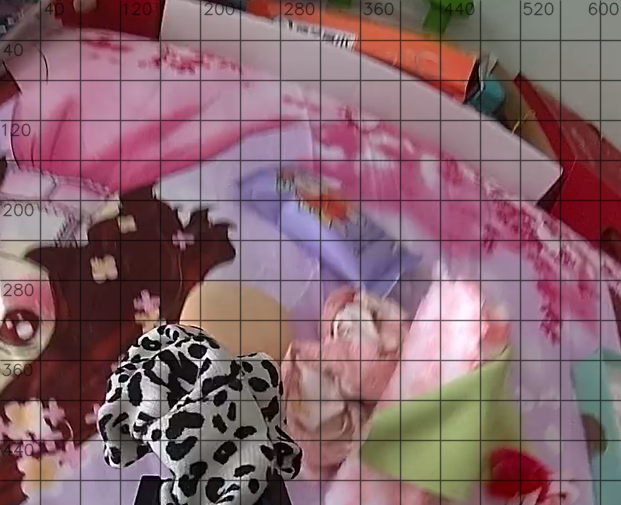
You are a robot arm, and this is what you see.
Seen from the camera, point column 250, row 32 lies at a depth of 15.2 inches.
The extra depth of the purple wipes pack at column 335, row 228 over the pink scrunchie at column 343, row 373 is 2.7 inches.
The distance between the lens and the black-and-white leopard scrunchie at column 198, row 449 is 3.8 inches.
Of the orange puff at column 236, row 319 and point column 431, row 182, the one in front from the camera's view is the orange puff at column 236, row 319.
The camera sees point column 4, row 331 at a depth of 6.3 inches.
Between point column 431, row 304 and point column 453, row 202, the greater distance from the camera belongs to point column 453, row 202.
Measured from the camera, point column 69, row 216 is 8.3 inches away.
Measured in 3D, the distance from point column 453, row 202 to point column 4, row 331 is 12.4 inches.
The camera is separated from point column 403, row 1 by 24.6 inches.
